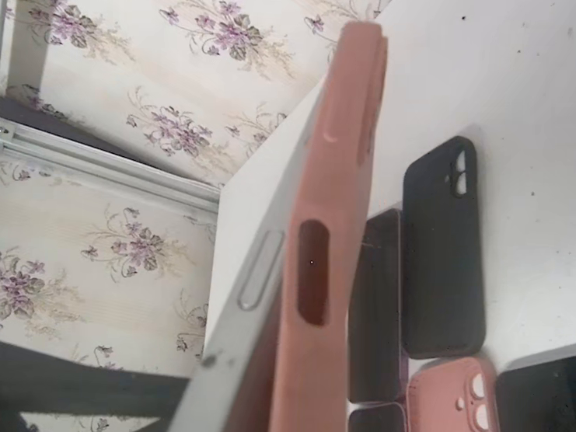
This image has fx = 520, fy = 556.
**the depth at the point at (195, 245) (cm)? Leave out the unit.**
91.9

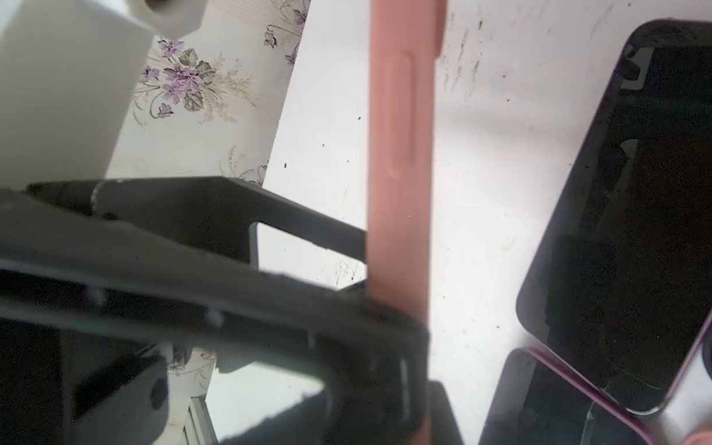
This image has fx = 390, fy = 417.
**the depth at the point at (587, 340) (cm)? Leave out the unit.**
16.9

